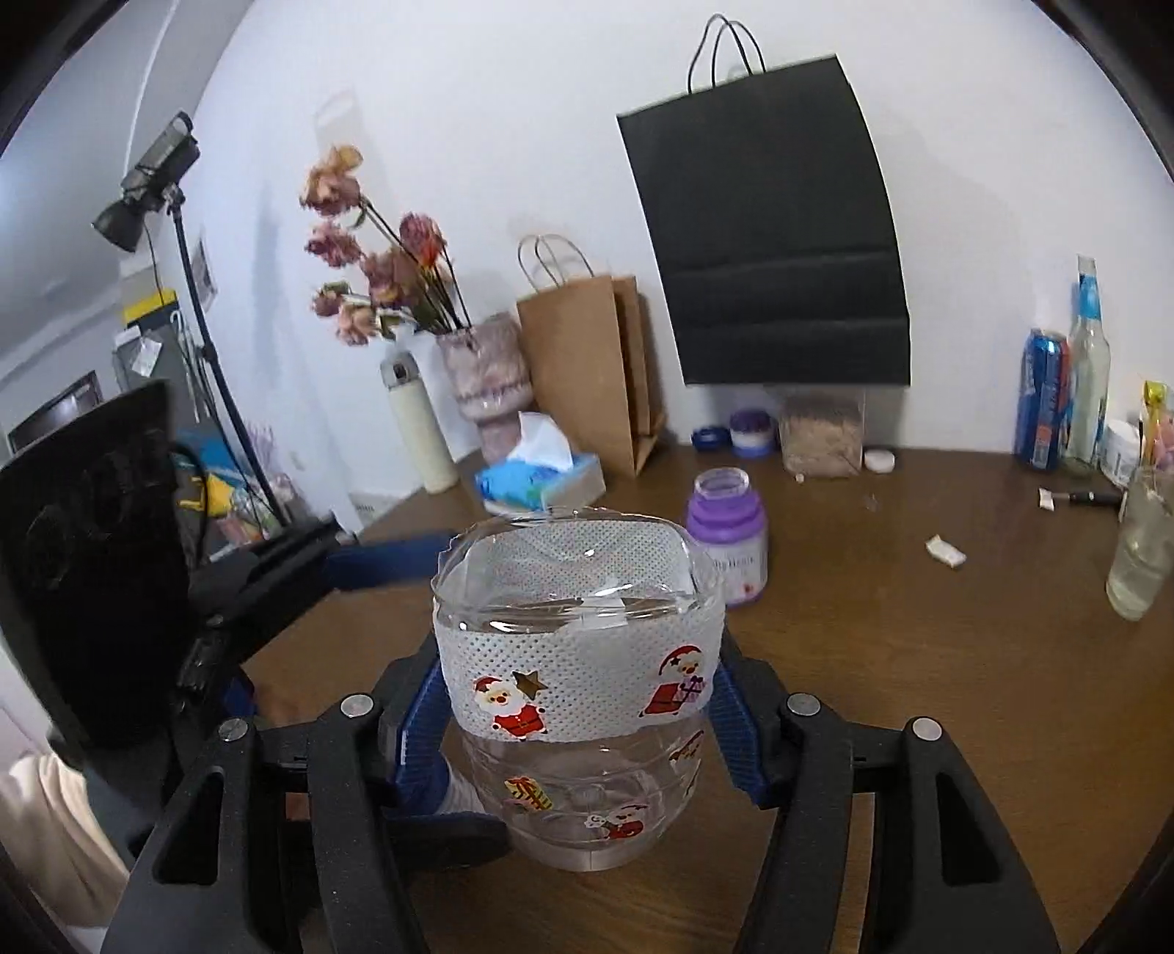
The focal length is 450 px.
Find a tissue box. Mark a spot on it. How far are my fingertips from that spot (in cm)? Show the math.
Where the fingertips would meet: pixel (583, 622), depth ~ 12.9 cm
Tissue box: pixel (577, 488), depth ~ 53.3 cm
Forward = object depth - fingertip depth = 53.3 - 12.9 = 40.4 cm
Right of the fingertips ~ -0.5 cm
Down from the fingertips ~ -4.8 cm
Total distance = sqrt(forward**2 + right**2 + down**2) = sqrt(40.4**2 + (-0.5)**2 + (-4.8)**2) = 40.7 cm
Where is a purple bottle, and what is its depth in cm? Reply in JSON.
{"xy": [727, 514], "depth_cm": 31.2}
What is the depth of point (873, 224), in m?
0.275
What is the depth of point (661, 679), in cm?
8.1
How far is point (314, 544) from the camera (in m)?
0.155
